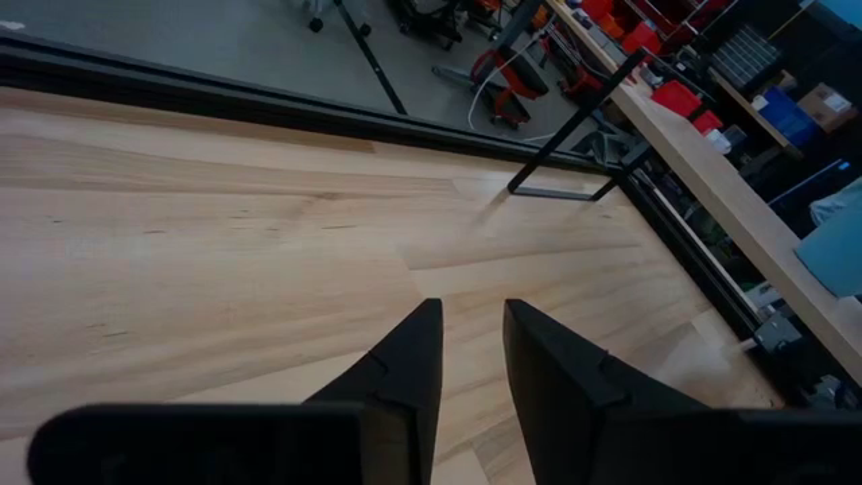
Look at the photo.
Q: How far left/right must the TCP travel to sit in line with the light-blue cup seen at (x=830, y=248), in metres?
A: right: 0.31 metres
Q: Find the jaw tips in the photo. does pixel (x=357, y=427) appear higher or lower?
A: lower
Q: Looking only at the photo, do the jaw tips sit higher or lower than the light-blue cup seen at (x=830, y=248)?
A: lower
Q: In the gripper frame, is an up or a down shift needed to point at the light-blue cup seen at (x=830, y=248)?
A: down
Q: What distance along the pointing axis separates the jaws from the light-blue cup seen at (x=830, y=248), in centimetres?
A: 24 centimetres
